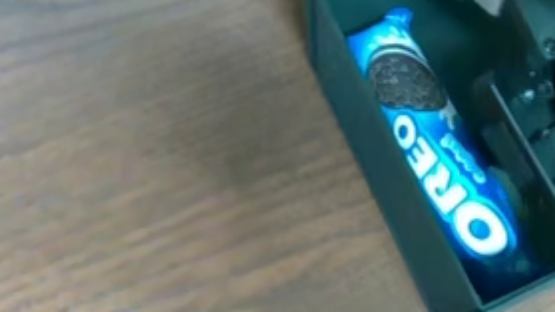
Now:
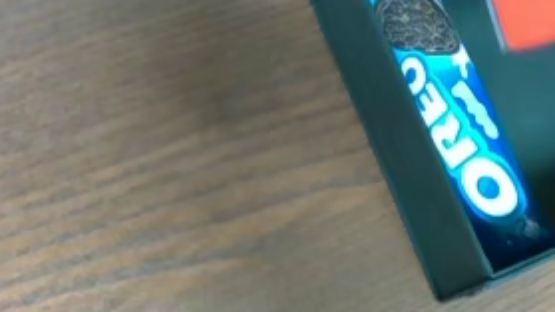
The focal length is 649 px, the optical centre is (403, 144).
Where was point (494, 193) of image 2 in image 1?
[485, 234]
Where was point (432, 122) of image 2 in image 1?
[425, 172]
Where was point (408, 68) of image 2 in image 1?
[400, 125]
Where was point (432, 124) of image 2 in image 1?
[425, 174]
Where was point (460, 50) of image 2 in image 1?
[447, 105]
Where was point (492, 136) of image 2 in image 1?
[480, 181]
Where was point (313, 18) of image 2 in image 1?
[315, 84]
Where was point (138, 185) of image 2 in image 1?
[163, 245]
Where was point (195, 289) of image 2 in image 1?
out of view
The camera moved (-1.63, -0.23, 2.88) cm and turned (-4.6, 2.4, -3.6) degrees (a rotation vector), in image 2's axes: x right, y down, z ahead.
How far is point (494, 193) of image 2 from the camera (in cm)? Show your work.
Match in image 1: (485, 234)
Lens distortion: small
With the camera's turn undone = (485, 234) rotated by (4.6, -2.4, 3.6) degrees = (453, 185)
Disparity in x = 453 - 494 = -41 px
Pixels from centre = 453 - 403 = 50 px
Depth = (focal length * move right - pixels from centre * move ahead) / disparity = (649 * (-1.63) - 50 * 2.88) / (-41) = (-1057.87 - 144) / (-41) = -1201.87 / (-41) = 29.3 cm
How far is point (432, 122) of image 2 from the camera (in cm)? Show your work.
Match in image 1: (425, 172)
Lens distortion: small
With the camera's turn undone = (425, 172) rotated by (4.6, -2.4, 3.6) degrees = (398, 120)
Disparity in x = 398 - 432 = -34 px
Pixels from centre = 398 - 403 = -5 px
Depth = (focal length * move right - pixels from centre * move ahead) / disparity = (649 * (-1.63) - (-5) * 2.88) / (-34) = (-1057.87 - (-14.4)) / (-34) = -1043.47 / (-34) = 30.7 cm
